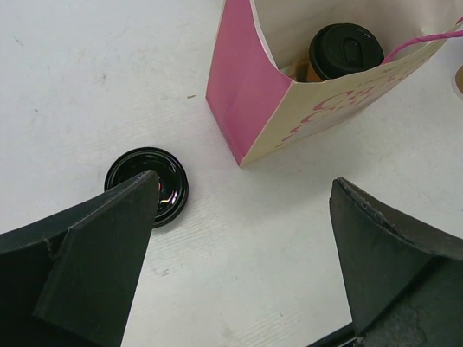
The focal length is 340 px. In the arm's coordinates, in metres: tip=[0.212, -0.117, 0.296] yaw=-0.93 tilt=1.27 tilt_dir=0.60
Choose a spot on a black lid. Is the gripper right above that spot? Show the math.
Black lid: at (344, 48)
Going straight down, the gripper lands at: (221, 243)
Error right in the picture ~ 0.127 m
Error up in the picture ~ 0.207 m
Picture right, in the arm's axes = (cos(yaw), sin(yaw)) = (cos(-0.93), sin(-0.93)) = (0.598, -0.802)
Picture up, in the arm's axes = (-sin(yaw), cos(yaw)) = (0.802, 0.598)
Move = error right * picture right + error up * picture up = 0.127 * (0.598, -0.802) + 0.207 * (0.802, 0.598) = (0.242, 0.022) m
New position = tip + move = (0.212, -0.117) + (0.242, 0.022) = (0.454, -0.095) m
Distance to move = sqrt(0.242**2 + 0.022**2) = 0.243 m
Lined up (within 0.02 m)? 0.243 >= 0.02, so no
